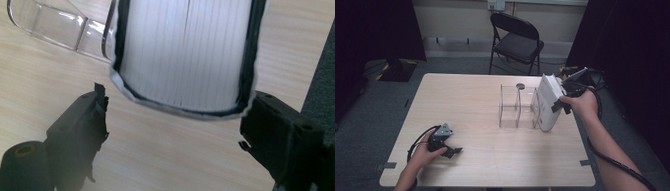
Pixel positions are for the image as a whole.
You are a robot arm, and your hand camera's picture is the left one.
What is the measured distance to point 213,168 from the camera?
27.4 cm

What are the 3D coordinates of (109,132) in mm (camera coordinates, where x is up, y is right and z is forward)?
(-48, -76, 280)

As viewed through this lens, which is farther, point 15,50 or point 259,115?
point 15,50

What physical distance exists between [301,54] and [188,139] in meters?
0.170

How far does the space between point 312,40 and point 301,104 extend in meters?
0.078

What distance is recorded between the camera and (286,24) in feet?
0.866

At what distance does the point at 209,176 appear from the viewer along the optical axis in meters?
0.275

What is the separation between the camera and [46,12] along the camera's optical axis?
0.278m

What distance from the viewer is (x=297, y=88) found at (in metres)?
0.266

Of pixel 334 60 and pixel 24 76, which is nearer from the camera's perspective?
pixel 24 76

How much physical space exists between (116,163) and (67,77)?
13.2 cm

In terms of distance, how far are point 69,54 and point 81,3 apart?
7.0cm

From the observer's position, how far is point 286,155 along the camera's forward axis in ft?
0.244

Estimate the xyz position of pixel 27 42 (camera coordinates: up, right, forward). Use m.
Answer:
(0.073, -0.194, 0.282)

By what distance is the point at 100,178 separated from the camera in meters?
0.283

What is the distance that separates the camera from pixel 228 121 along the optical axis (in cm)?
27.1

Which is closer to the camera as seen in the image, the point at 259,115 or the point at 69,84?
the point at 259,115
